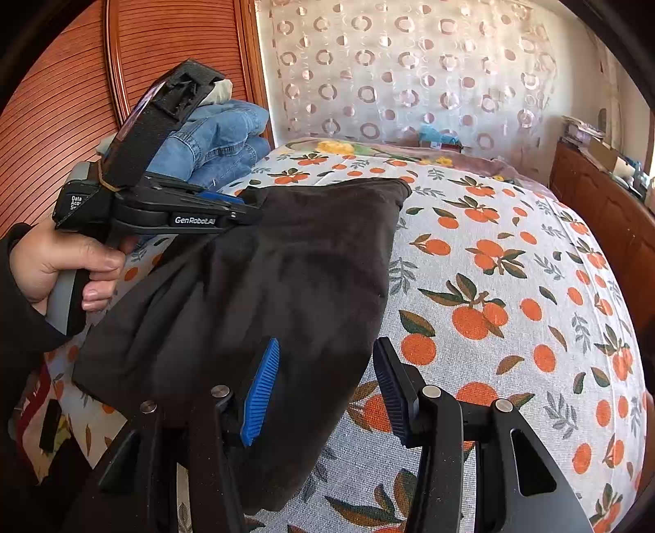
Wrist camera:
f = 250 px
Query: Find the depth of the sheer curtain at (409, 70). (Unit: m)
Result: ~1.269 metres.
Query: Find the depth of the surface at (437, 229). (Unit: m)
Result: ~0.209 metres.
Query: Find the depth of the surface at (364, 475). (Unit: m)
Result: ~0.089 metres.
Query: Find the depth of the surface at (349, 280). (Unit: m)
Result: ~0.154 metres.
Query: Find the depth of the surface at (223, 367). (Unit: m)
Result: ~0.121 metres.
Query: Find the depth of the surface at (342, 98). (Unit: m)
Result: ~1.603 metres.
